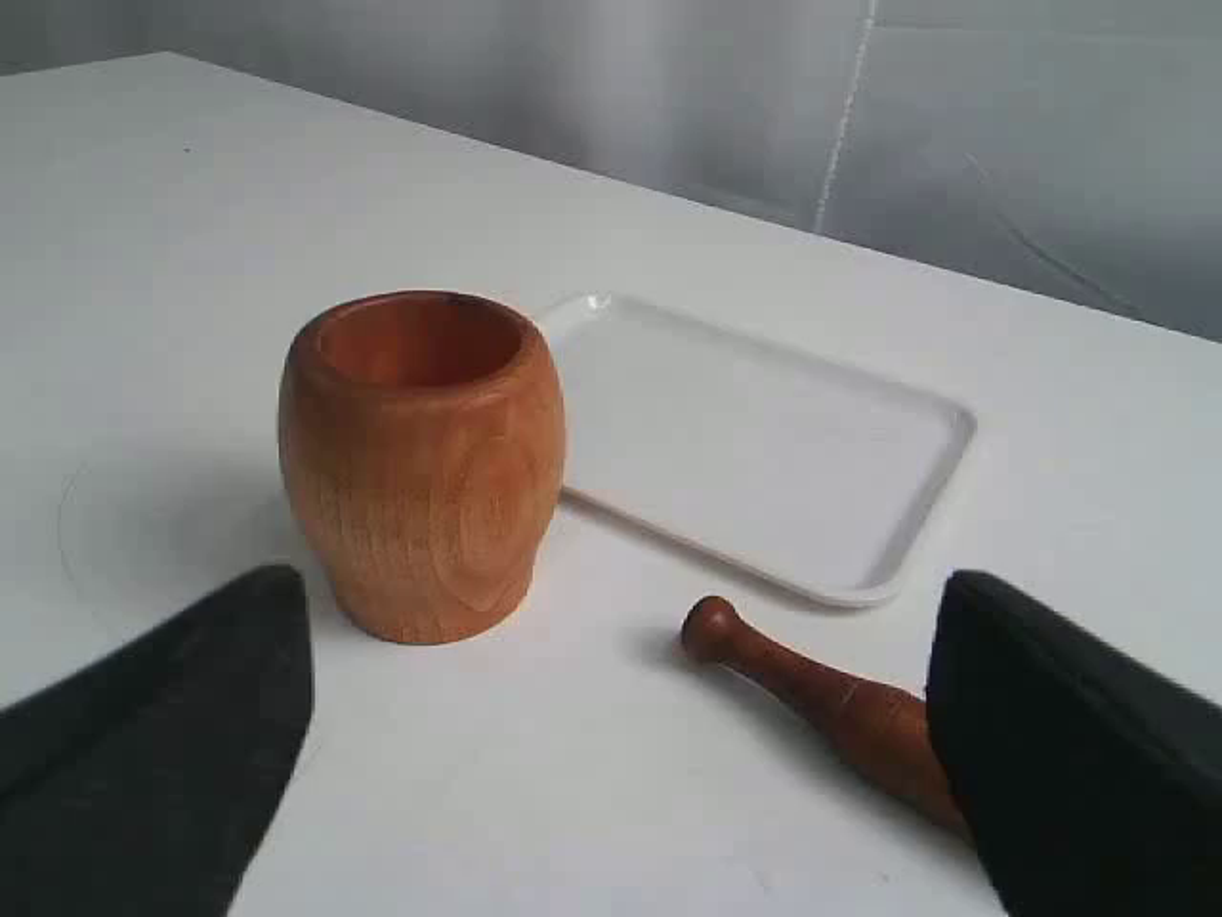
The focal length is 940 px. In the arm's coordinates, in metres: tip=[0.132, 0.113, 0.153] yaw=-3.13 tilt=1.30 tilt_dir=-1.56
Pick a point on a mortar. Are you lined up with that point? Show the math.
Mortar: pixel (424, 469)
Spot straight below the gripper: below the picture
Offset right in the picture ≈ -0.054 m
Offset up in the picture ≈ 0.155 m
Picture right, in the arm's axes = (cos(yaw), sin(yaw)) = (cos(-3.13), sin(-3.13)) = (-1.000, -0.012)
Picture up, in the arm's axes = (-sin(yaw), cos(yaw)) = (0.012, -1.000)
Move = offset right × picture right + offset up × picture up = -0.054 × (-1.000, -0.012) + 0.155 × (0.012, -1.000) = (0.056, -0.154) m
Goal = tip + move = (0.132, 0.113) + (0.056, -0.154) = (0.188, -0.041) m
Distance to move = √(0.056² + (-0.154)²) = 0.164 m
Lined up (within 0.02 m)? 0.164 ≥ 0.02, so no
